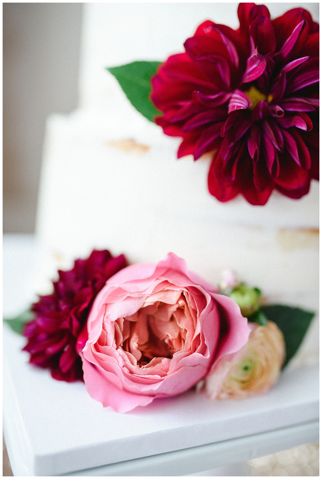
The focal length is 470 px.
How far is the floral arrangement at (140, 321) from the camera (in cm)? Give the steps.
Endpoints: (52, 284), (272, 387)
Real size ~ 14.1 cm
Size in pixels = sqrt((272 - 52)**2 + (387 - 284)**2) = 243 px
Depth = focal length * real size / size in pixels = 470 * 14.1 / 243 = 27.3 cm
